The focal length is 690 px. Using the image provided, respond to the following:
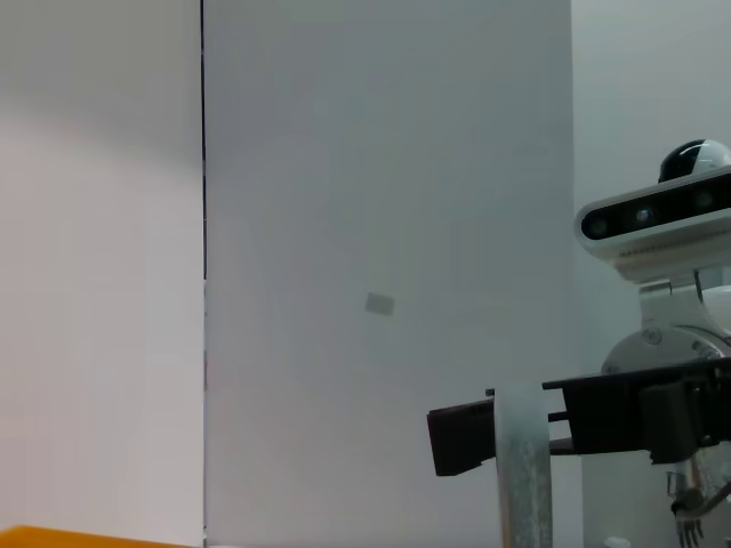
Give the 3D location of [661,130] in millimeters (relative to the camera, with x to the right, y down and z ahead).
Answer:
(1021, -493, 2364)

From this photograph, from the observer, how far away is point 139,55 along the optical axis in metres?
0.667

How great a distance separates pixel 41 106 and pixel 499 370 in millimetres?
484

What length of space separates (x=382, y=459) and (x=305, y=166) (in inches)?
12.79

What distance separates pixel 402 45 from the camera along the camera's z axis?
0.740 meters

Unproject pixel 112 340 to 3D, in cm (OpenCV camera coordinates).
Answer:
(-21.5, 5.6, 61.3)

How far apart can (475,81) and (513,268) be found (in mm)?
199

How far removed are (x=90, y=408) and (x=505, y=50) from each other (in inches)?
20.70

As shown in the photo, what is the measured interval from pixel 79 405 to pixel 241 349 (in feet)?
0.723

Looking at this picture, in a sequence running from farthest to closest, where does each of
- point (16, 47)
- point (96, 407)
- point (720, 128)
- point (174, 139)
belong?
point (720, 128) → point (174, 139) → point (96, 407) → point (16, 47)

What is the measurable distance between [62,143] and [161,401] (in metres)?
0.266

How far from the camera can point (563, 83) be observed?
71.7cm

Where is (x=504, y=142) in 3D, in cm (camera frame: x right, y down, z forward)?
(15.1, -14.0, 72.4)

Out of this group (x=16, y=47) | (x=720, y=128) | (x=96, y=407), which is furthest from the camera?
(x=720, y=128)

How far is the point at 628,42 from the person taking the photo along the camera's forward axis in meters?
2.369

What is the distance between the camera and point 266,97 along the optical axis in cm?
77.2

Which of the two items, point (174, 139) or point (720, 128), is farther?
point (720, 128)

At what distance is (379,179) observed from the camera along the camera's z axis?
74.3cm

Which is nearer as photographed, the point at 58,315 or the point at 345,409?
the point at 58,315

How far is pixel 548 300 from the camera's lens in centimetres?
71.4

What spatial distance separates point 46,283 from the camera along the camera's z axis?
53.5 centimetres

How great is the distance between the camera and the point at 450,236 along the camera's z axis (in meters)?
0.729

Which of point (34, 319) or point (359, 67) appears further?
point (359, 67)
